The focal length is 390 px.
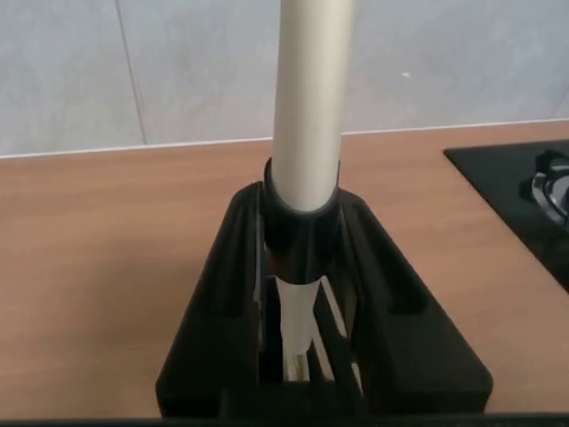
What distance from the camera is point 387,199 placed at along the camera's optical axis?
22.47 inches

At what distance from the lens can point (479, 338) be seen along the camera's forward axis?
1.375ft

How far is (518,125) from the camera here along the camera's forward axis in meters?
0.73

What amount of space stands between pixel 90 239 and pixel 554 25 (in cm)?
73.6

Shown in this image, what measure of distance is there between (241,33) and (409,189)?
0.34 meters

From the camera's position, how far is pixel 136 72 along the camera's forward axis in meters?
0.56

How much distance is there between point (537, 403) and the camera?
371mm

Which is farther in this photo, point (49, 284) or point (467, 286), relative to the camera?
point (467, 286)

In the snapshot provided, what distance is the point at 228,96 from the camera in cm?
61.0

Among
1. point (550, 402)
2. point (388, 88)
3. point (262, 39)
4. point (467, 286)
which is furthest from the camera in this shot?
point (388, 88)

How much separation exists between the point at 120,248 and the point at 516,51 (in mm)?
668

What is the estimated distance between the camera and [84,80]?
0.55 m

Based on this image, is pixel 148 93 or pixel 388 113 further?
pixel 388 113

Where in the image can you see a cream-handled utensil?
[309,96]

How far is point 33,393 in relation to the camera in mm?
323

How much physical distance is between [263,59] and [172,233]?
0.29 m

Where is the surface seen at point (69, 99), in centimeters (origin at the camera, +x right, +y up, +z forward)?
(-32.2, 17.1, 56.2)

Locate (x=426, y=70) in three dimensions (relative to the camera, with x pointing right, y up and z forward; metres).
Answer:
(0.232, 0.236, 0.648)
